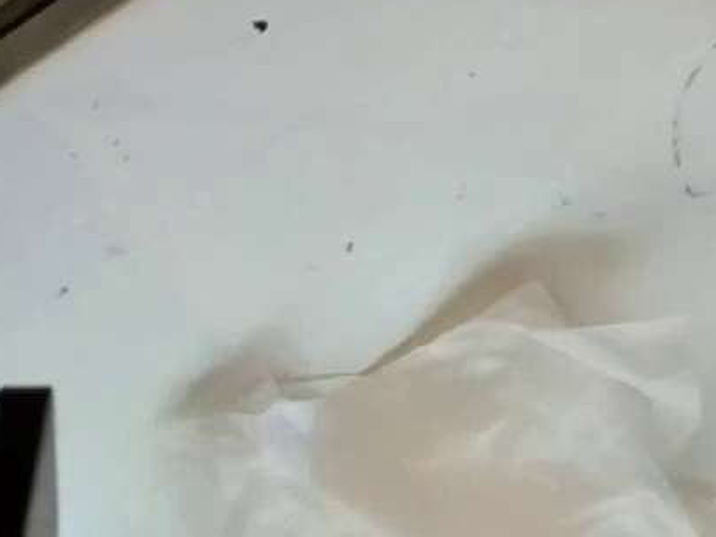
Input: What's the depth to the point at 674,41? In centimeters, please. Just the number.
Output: 36.5
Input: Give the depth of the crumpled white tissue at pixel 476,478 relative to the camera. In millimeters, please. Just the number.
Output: 397
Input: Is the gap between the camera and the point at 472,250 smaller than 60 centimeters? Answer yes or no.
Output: yes
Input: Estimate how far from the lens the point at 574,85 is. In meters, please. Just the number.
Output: 0.369
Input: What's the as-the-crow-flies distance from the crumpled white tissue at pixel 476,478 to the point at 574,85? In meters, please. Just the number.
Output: 0.120
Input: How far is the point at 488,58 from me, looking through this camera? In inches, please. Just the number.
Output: 14.3
